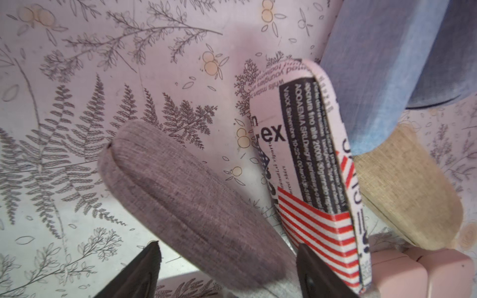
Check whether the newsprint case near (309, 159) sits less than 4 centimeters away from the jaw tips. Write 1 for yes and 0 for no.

0

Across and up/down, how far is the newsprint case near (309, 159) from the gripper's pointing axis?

right: 4.4 centimeters; up: 4.2 centimeters

